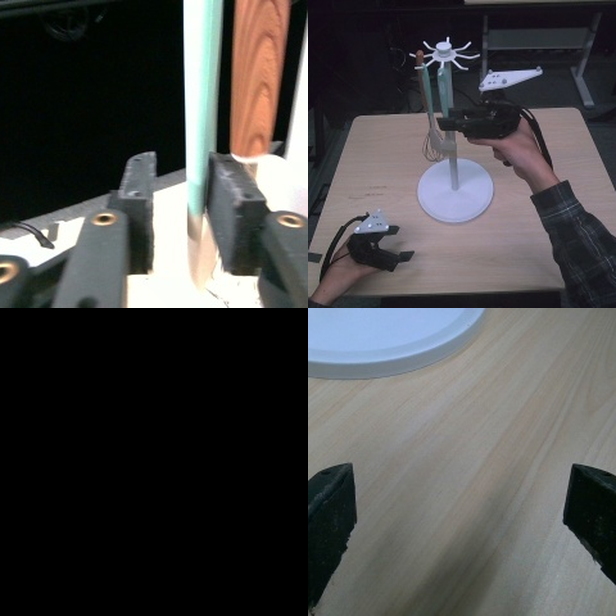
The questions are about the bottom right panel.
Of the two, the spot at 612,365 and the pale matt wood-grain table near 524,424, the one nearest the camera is the pale matt wood-grain table near 524,424.
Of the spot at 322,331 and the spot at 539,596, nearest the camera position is the spot at 539,596.
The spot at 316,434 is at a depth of 14.2 cm.
